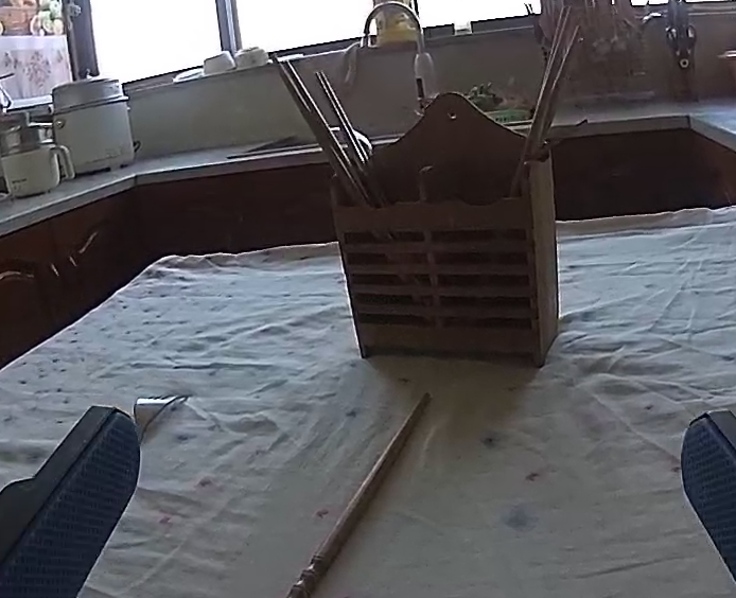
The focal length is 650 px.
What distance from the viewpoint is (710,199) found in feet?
3.909

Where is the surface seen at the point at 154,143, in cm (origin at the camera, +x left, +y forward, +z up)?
(79.4, 227.5, 55.5)

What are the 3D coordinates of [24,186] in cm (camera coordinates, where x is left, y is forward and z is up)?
(94.0, 159.1, 28.2)

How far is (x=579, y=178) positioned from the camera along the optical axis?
1.399 meters

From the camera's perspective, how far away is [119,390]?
0.488 meters

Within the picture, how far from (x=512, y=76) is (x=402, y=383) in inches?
64.02

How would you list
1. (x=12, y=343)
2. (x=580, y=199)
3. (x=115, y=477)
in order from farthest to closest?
1. (x=580, y=199)
2. (x=12, y=343)
3. (x=115, y=477)

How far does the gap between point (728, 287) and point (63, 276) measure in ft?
4.568

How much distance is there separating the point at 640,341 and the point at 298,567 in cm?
28.6

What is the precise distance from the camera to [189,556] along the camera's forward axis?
29.4 centimetres

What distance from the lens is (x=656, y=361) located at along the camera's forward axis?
0.404 meters

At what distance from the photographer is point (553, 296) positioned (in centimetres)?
46.1

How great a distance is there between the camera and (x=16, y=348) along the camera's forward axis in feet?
4.204

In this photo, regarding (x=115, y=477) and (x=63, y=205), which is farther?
(x=63, y=205)

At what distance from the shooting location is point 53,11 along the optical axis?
221.4 cm

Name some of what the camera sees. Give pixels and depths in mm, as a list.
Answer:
- dotted white tablecloth (603,552): 254 mm

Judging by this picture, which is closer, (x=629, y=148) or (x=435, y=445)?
(x=435, y=445)

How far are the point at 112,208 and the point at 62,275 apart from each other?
0.872ft
